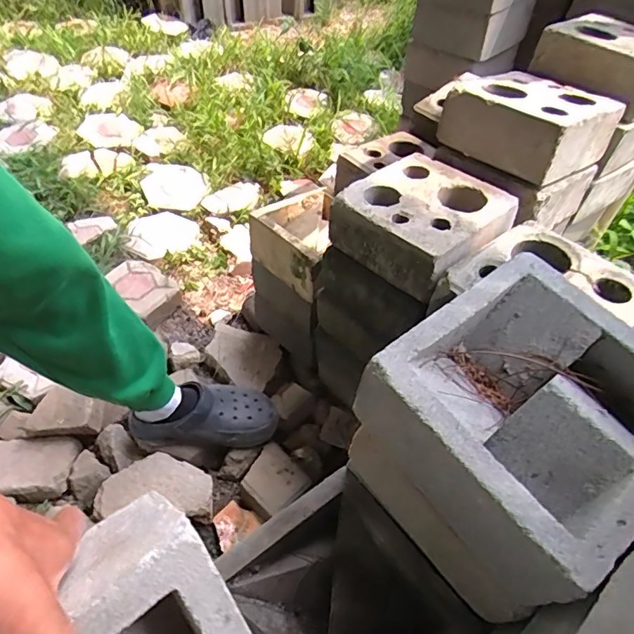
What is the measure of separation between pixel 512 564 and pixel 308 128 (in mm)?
1565

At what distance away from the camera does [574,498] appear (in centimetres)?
33.6

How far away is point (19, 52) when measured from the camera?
1.923 metres

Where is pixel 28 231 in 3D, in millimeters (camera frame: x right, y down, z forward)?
(-305, -90, 494)

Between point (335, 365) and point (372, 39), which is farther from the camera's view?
point (372, 39)

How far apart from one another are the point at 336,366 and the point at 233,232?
0.632m

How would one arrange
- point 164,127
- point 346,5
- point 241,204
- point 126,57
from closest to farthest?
point 241,204 < point 164,127 < point 126,57 < point 346,5

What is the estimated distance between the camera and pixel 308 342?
937 millimetres

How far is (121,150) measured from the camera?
5.067 ft

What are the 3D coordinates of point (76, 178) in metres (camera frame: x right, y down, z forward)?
(-0.742, -0.426, 1.440)

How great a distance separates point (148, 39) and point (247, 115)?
729 mm

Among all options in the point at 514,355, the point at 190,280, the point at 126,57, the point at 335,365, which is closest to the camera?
the point at 514,355

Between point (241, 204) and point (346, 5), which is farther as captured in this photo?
point (346, 5)

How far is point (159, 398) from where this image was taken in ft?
2.521

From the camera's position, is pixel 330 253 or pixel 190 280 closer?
pixel 330 253

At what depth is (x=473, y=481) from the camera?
1.023 ft

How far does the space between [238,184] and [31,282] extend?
1003 millimetres

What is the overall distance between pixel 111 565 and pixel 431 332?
261mm

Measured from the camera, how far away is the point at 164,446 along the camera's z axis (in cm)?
87.2

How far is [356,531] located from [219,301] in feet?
2.649

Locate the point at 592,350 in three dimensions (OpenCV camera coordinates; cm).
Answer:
(23.4, 2.8, 39.8)

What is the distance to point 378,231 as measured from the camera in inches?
24.80

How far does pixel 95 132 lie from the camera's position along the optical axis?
159.6cm
